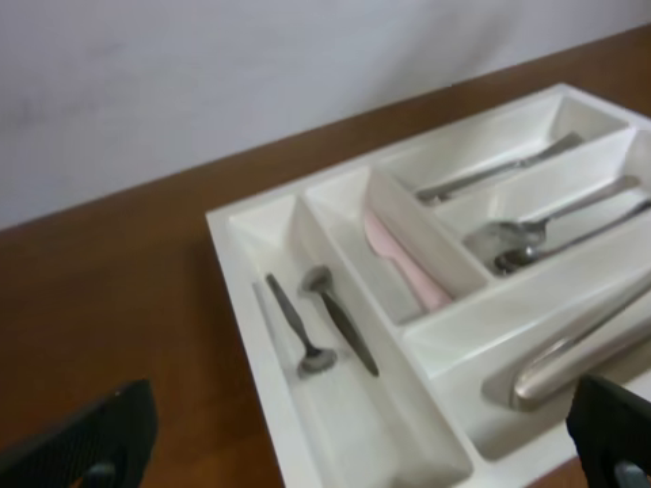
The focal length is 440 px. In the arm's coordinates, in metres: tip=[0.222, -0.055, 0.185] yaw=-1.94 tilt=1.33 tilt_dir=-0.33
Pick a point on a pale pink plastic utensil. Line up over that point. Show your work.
Pale pink plastic utensil: at (387, 248)
Going straight down, the gripper lands: below the picture
Error right in the picture ≈ -0.008 m
Error up in the picture ≈ 0.270 m
Picture right, in the arm's axes = (cos(yaw), sin(yaw)) = (cos(-1.94), sin(-1.94)) = (-0.361, -0.933)
Picture up, in the arm's axes = (-sin(yaw), cos(yaw)) = (0.933, -0.361)
Move = error right · picture right + error up · picture up = -0.008 · (-0.361, -0.933) + 0.270 · (0.933, -0.361) = (0.255, -0.090) m
Goal = tip + move = (0.222, -0.055) + (0.255, -0.090) = (0.477, -0.145) m
Distance to move = √(0.255² + (-0.090)²) = 0.270 m
Lined up before moving (within 0.02 m)? 0.270 ≥ 0.02, so no
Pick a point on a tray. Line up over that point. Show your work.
Tray: at (421, 426)
Going straight down, the gripper lands: below the picture
Error right in the picture ≈ 0.008 m
Error up in the picture ≈ 0.087 m
Picture right, in the arm's axes = (cos(yaw), sin(yaw)) = (cos(-1.94), sin(-1.94)) = (-0.361, -0.933)
Picture up, in the arm's axes = (-sin(yaw), cos(yaw)) = (0.933, -0.361)
Move = error right · picture right + error up · picture up = 0.008 · (-0.361, -0.933) + 0.087 · (0.933, -0.361) = (0.078, -0.039) m
Goal = tip + move = (0.222, -0.055) + (0.078, -0.039) = (0.300, -0.094) m
Distance to move = √(0.078² + (-0.039)²) = 0.087 m
Lined up before moving (within 0.02 m)? 0.087 ≥ 0.02, so no
